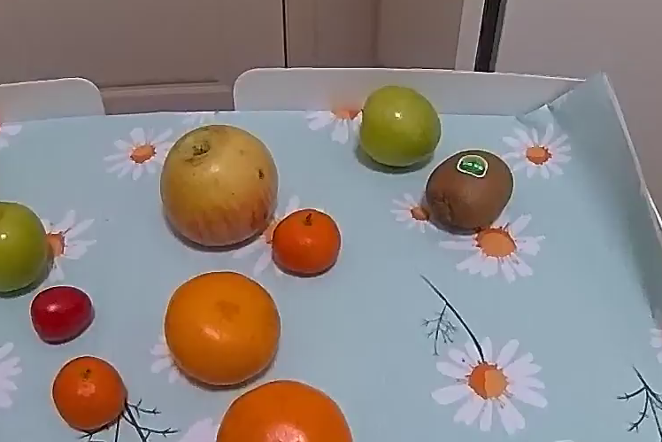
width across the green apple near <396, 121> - 2.1 inches.
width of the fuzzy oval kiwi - 2.2 inches.
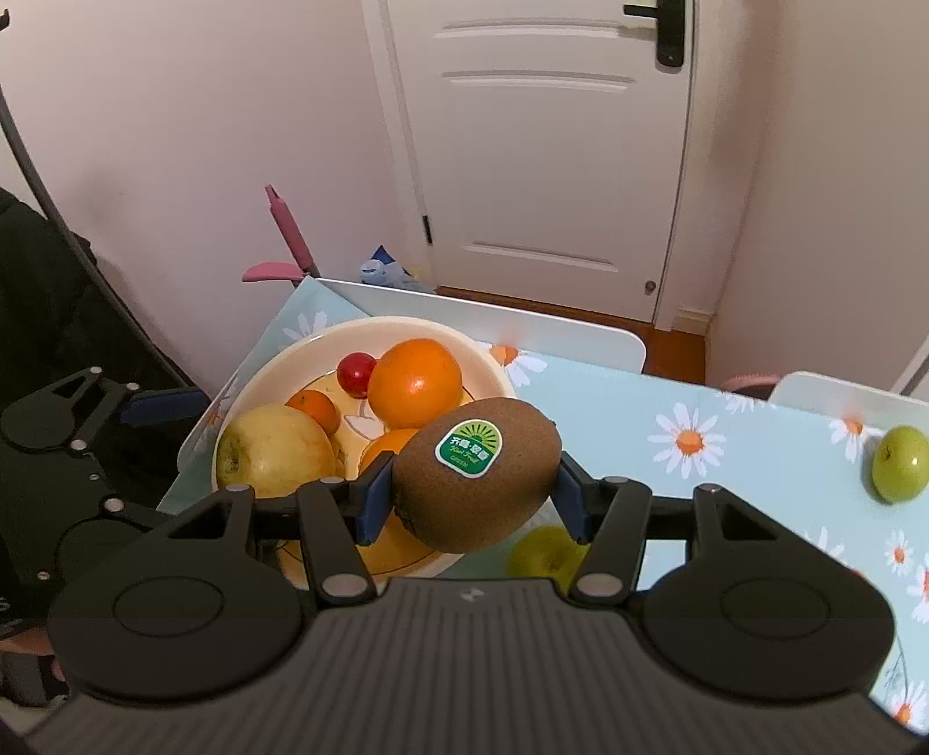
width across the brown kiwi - 2.2 inches.
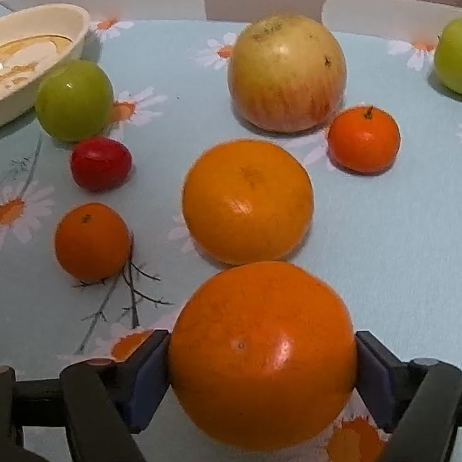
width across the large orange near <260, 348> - 2.0 inches.
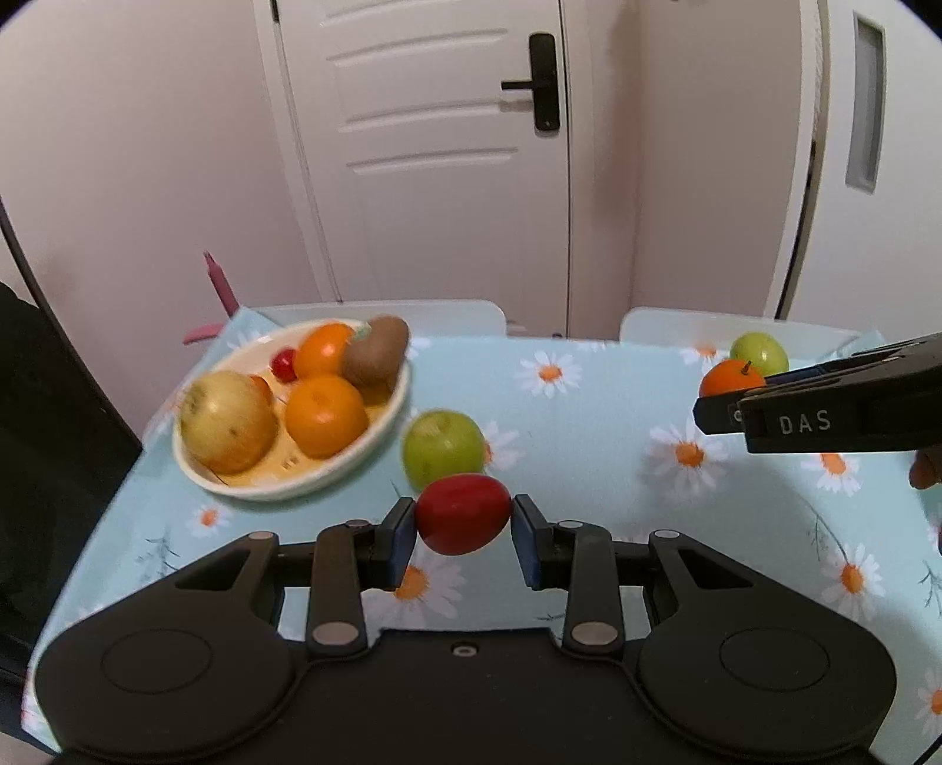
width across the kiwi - 1.6 inches.
